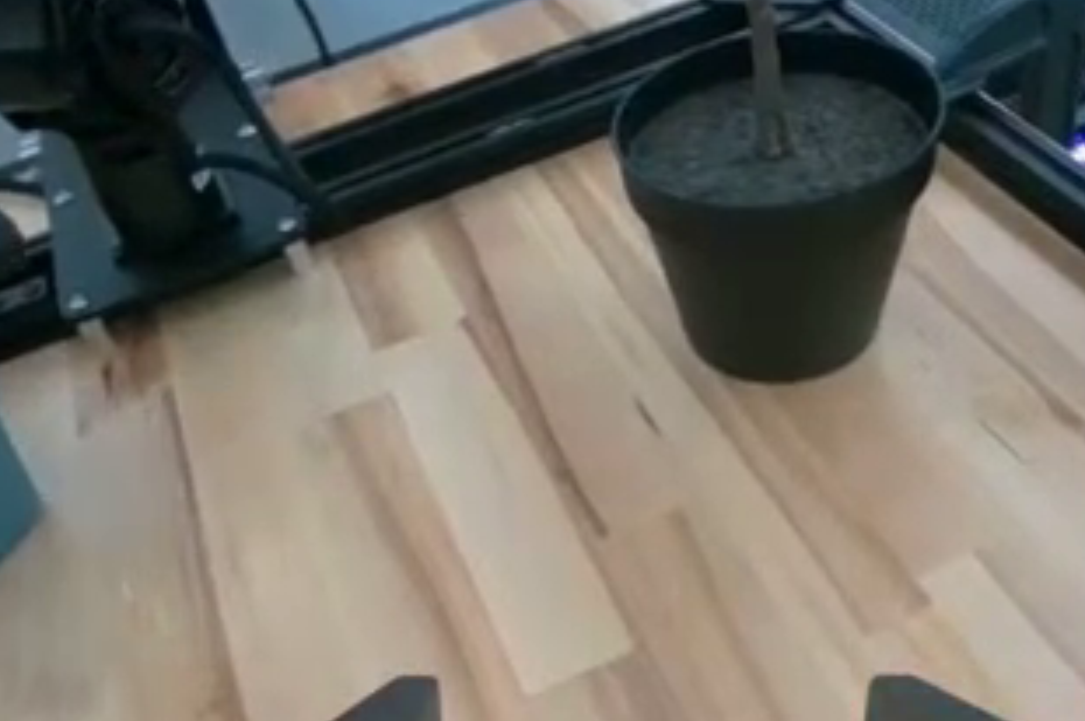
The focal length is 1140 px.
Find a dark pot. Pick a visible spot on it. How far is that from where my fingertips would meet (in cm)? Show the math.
Where the fingertips would meet: at (671, 712), depth ≈ 10.9 cm
Dark pot: at (775, 267), depth ≈ 40.3 cm
Ahead = object depth − fingertip depth = 40.3 − 10.9 = 29.4 cm
Right of the fingertips ≈ 6.5 cm
Down from the fingertips ≈ -10.7 cm
Straight-line distance = √(ahead² + right² + down²) = √(29.4² + 6.5² + (-10.7)²) = 32.0 cm
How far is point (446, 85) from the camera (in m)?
0.626
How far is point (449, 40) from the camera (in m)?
0.706
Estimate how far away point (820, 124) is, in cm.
42.9
